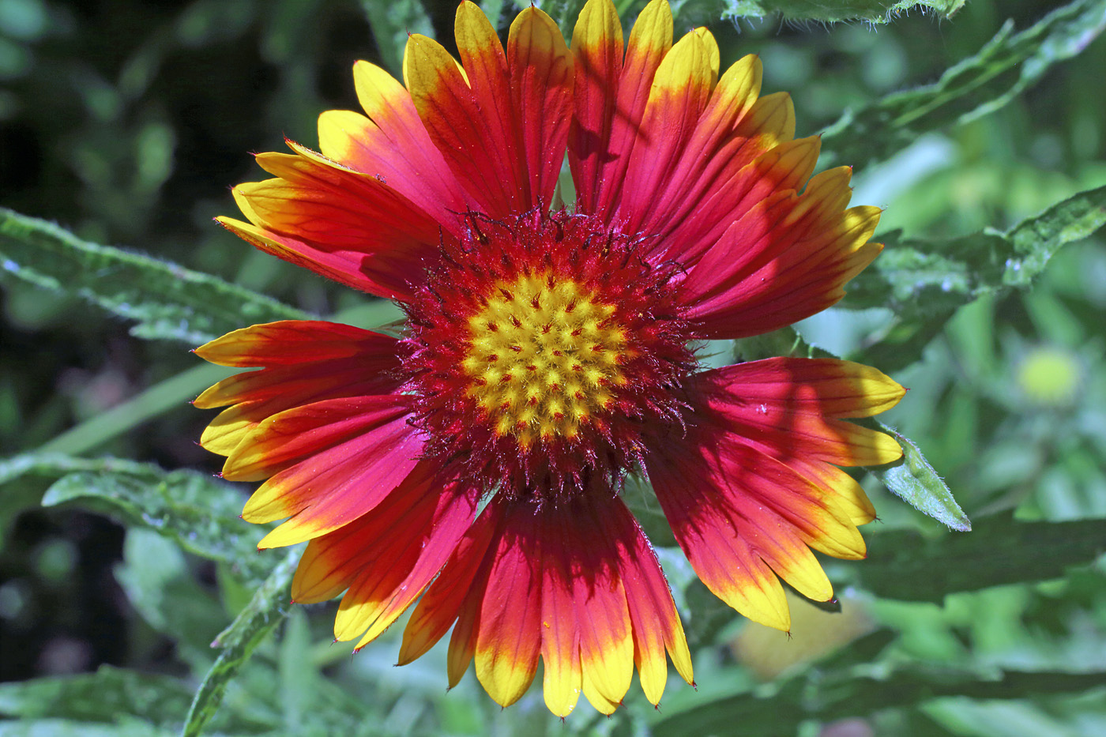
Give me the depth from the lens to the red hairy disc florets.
11.7 centimeters
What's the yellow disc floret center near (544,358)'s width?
1.5 centimeters
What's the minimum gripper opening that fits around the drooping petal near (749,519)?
1.3 centimeters
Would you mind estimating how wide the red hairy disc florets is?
2.7 centimeters
